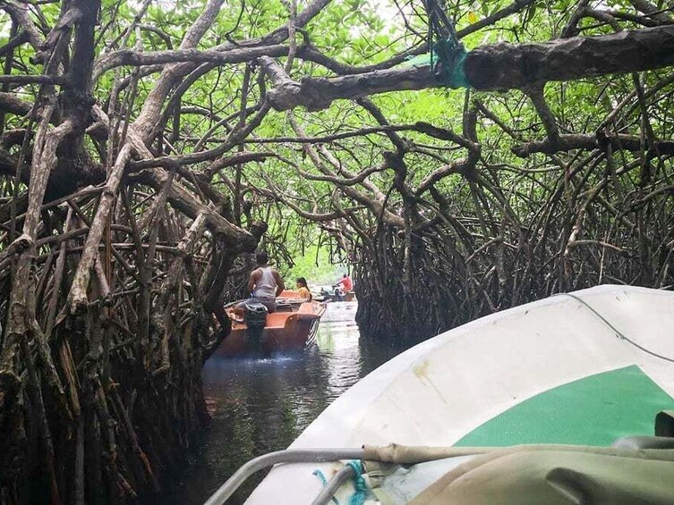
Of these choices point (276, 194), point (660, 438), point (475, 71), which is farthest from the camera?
point (276, 194)

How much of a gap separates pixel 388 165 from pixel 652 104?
219 cm

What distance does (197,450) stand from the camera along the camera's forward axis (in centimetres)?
452

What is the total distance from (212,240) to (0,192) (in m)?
1.49

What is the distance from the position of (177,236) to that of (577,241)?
3171 millimetres

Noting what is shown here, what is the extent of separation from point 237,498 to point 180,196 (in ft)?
6.27

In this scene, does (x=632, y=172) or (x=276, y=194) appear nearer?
(x=632, y=172)

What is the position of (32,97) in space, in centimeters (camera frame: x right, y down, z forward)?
(-230, -117, 450)

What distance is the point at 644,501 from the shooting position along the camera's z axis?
37.7 inches

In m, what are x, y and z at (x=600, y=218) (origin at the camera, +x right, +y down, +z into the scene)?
(2.72, -0.35, 6.23)

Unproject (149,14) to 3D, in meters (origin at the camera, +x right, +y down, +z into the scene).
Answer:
(-1.35, -1.71, 4.30)

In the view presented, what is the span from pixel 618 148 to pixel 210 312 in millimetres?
3156

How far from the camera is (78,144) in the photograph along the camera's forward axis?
340 cm

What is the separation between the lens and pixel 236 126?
3565 mm

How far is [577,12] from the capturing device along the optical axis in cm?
305

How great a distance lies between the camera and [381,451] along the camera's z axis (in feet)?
4.30

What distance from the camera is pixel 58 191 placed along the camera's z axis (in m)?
3.54

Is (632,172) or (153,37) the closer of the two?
(153,37)

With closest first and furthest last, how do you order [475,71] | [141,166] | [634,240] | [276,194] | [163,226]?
1. [475,71]
2. [141,166]
3. [163,226]
4. [634,240]
5. [276,194]

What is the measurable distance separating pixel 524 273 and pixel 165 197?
3.61 meters

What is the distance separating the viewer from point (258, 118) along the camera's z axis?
3291 millimetres

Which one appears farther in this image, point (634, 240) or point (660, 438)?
point (634, 240)

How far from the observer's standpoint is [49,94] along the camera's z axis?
107 inches
